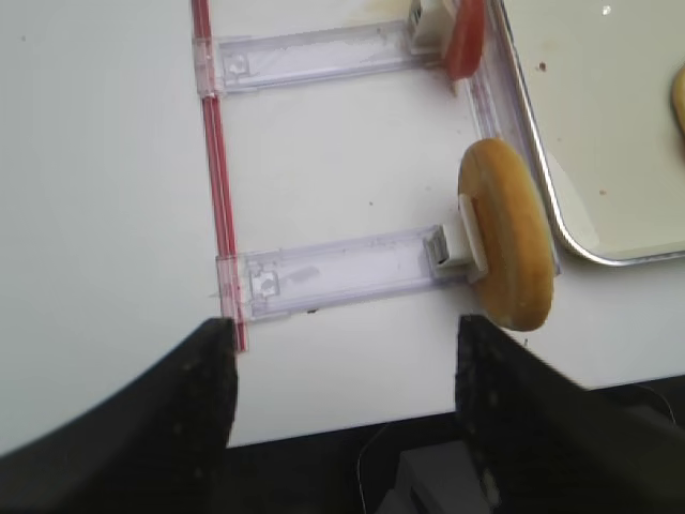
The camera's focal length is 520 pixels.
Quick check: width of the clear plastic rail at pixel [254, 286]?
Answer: 0.04 m
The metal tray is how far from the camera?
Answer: 0.33 m
